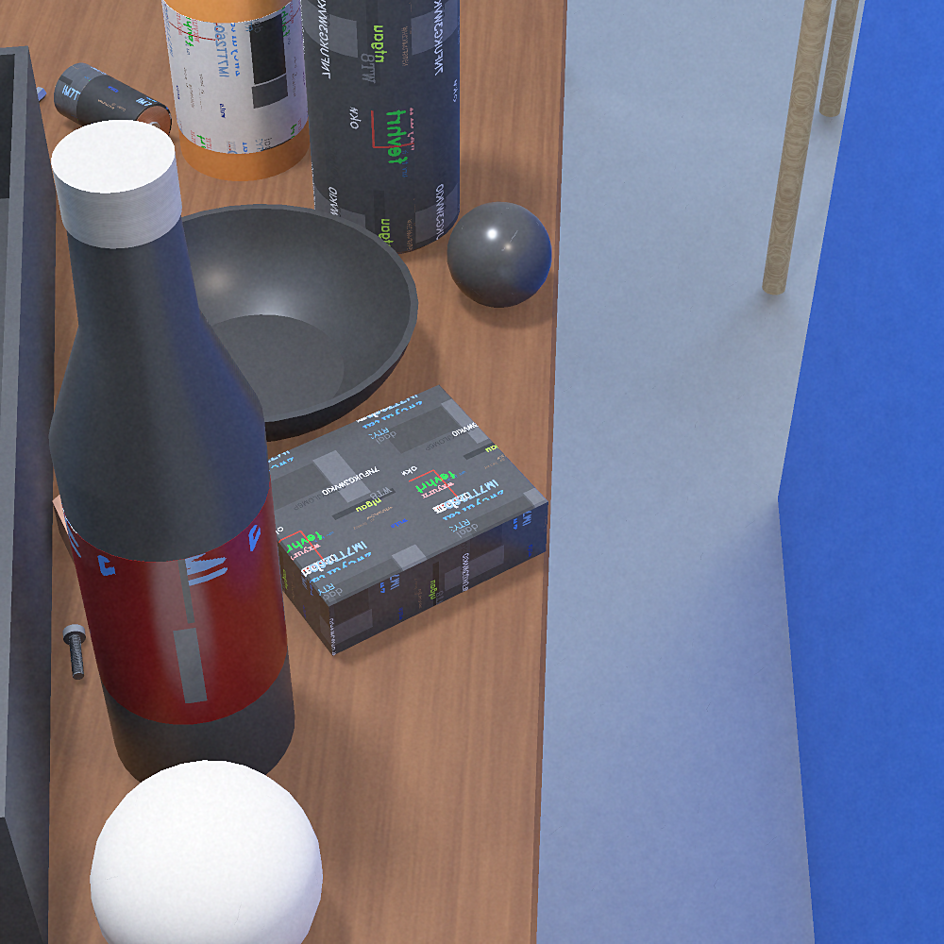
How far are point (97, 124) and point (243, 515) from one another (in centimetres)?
11.8

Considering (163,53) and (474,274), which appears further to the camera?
(163,53)

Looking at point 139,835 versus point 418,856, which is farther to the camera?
point 418,856

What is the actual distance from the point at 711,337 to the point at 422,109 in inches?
57.58

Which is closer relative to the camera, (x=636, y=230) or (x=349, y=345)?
(x=349, y=345)

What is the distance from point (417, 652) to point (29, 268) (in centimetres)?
20.7

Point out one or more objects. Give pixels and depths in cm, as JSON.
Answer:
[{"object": "ball", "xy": [499, 254], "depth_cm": 74.4}, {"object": "bolt", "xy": [75, 642], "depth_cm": 64.3}]

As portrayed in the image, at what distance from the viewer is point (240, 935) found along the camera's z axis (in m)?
0.518

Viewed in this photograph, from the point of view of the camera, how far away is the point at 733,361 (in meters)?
2.148

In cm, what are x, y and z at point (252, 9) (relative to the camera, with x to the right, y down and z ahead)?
(-9.0, -19.0, 77.5)

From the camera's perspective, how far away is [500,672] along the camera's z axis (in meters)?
0.642

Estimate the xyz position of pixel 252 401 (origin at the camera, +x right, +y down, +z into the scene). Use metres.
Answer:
(-0.061, -0.020, 0.524)

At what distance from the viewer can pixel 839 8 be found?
237.2 cm

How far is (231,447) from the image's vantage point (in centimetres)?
51.2

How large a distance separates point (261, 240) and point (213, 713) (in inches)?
9.98

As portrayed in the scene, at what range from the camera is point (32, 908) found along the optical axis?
1.788 feet

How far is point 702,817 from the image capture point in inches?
67.55

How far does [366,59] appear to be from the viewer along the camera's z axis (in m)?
0.722
